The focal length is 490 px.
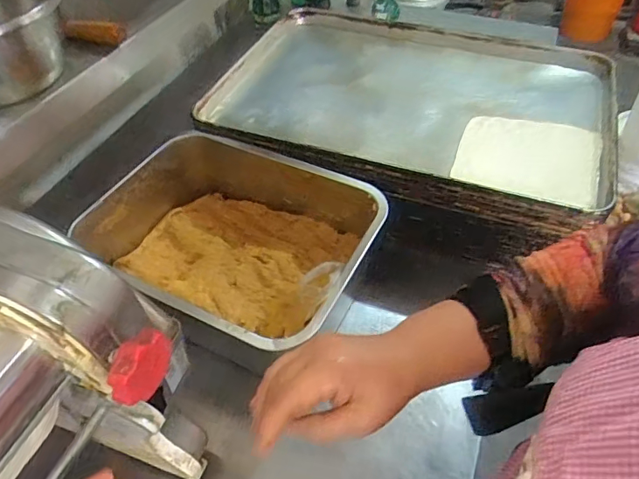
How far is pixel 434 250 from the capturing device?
28.68 inches

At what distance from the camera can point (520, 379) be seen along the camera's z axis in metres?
0.37

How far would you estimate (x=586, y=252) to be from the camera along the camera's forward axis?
383 mm

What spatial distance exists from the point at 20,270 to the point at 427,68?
72.7 centimetres

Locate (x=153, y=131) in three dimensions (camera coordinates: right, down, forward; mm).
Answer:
(-350, -229, 1049)

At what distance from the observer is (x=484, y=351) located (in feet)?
1.22

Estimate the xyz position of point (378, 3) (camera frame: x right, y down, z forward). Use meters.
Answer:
(0.148, -0.587, 1.204)

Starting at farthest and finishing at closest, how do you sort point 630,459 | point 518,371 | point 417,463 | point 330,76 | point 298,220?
point 330,76 > point 298,220 > point 417,463 > point 518,371 > point 630,459

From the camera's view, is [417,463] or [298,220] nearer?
[417,463]

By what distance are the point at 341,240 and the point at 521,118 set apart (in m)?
0.35

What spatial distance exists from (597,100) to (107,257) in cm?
77.5

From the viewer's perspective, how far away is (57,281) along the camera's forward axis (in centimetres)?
29.9

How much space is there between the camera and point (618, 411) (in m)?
0.26

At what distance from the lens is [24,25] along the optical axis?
1.646 feet

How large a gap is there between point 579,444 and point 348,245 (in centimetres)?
45.2

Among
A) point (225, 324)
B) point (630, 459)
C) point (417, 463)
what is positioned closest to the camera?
point (630, 459)

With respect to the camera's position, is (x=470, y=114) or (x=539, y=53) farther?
(x=539, y=53)

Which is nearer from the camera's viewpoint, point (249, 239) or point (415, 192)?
point (415, 192)

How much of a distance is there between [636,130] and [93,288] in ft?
5.50

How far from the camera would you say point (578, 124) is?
29.05 inches

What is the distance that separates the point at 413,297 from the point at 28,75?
58.7 centimetres

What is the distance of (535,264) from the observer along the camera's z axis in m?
0.39

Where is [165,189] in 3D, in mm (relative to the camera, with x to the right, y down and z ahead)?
(-229, -76, 744)
